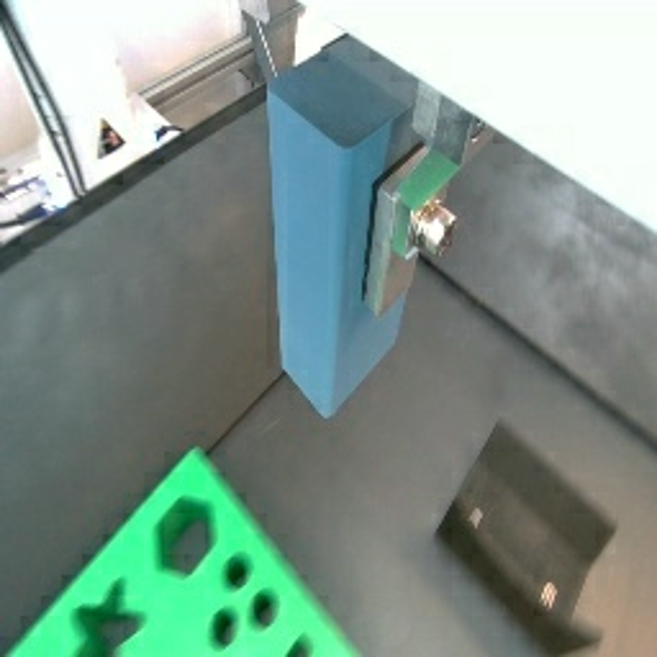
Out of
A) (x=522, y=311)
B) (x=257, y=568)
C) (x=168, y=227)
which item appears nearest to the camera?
(x=257, y=568)

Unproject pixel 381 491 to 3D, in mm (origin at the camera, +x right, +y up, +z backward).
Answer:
(62, -123, -411)

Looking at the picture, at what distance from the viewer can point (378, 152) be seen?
122mm

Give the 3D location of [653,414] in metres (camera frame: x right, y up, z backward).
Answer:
(0.360, -0.067, -0.431)

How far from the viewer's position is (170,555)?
36.5 cm

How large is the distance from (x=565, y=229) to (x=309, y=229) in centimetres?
45.3

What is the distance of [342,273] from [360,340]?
0.037 metres

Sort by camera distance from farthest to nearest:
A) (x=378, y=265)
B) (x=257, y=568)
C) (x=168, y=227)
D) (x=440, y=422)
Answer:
(x=440, y=422) > (x=168, y=227) > (x=257, y=568) > (x=378, y=265)

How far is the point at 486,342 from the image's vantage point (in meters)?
0.501

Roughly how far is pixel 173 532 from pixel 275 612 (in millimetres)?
111

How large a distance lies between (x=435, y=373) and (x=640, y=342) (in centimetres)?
22.0

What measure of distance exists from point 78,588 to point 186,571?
0.087 m

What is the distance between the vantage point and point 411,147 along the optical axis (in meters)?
0.130

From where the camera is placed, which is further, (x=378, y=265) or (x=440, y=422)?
(x=440, y=422)

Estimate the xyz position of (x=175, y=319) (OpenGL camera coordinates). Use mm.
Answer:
(-145, 9, -402)

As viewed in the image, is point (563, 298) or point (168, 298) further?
point (563, 298)

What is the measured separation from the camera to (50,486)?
0.347 meters

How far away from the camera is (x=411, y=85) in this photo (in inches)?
4.84

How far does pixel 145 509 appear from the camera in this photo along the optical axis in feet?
1.147

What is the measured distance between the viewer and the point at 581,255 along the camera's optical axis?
0.465 m

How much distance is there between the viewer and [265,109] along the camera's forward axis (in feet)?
1.478

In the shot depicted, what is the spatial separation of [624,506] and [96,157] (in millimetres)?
662

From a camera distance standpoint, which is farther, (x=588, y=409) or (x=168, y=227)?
(x=588, y=409)
